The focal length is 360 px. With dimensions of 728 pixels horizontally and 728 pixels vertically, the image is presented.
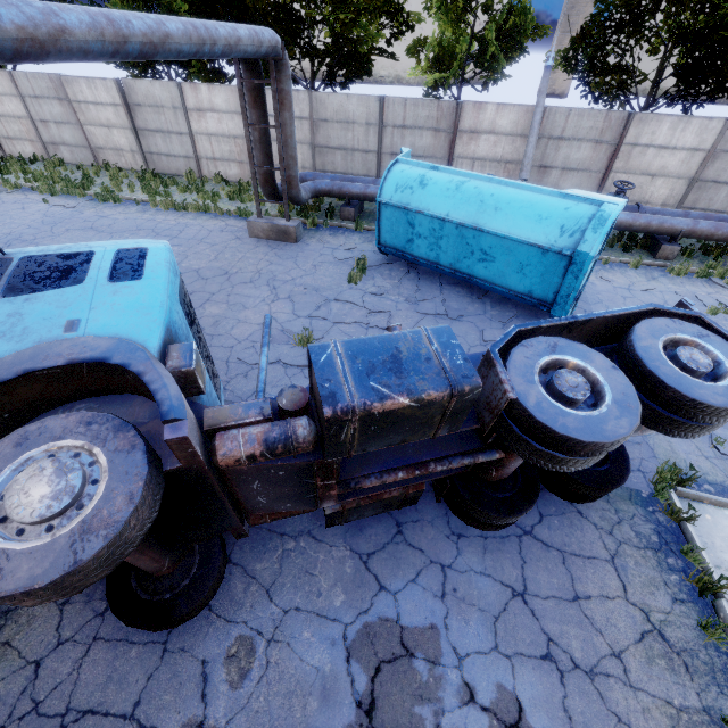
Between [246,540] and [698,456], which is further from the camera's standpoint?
[698,456]

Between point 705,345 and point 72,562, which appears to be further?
point 705,345

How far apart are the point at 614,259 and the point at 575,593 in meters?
11.2

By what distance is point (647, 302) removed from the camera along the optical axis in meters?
10.2

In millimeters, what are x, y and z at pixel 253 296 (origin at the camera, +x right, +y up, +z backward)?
(-2949, 1800, -9680)

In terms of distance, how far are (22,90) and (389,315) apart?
2171cm

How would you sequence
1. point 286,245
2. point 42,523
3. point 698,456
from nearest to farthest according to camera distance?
point 42,523
point 698,456
point 286,245

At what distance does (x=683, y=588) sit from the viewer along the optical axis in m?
4.67

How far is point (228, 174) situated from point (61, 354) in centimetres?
1714

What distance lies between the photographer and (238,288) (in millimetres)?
9961

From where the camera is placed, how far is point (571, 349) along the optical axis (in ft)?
12.4

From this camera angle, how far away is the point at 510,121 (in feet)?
43.8

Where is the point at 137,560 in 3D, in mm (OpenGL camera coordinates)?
(-2264, -1957, -3631)

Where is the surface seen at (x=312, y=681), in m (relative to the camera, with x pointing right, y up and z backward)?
(-0.55, -3.38, -3.87)

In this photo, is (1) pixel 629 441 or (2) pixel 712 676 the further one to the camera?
(1) pixel 629 441

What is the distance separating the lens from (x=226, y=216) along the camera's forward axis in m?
14.0

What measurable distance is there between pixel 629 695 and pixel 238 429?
4961mm

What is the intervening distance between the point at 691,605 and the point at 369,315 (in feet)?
24.2

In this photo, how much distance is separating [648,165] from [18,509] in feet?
60.6

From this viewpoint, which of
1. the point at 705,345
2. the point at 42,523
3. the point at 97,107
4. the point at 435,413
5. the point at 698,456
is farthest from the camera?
the point at 97,107

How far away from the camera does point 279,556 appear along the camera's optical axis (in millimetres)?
4797

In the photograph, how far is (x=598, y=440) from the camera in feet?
10.2

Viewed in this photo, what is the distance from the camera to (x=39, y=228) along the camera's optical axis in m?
12.6
